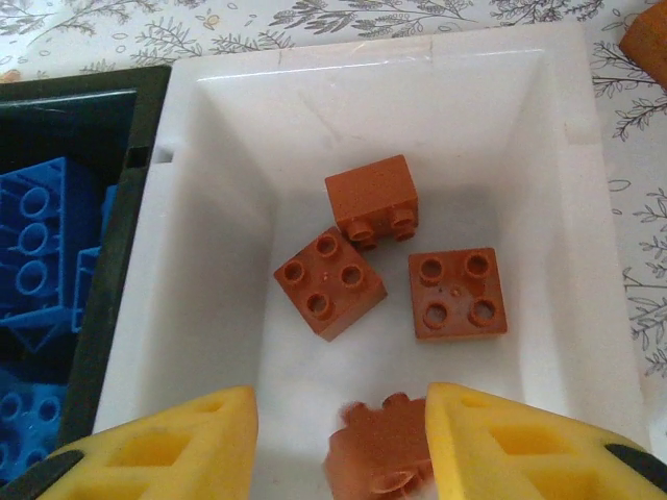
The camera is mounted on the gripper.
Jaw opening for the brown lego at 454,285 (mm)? around 31 mm
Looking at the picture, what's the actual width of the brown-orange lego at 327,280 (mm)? around 31 mm
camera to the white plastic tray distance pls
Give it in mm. around 127 mm
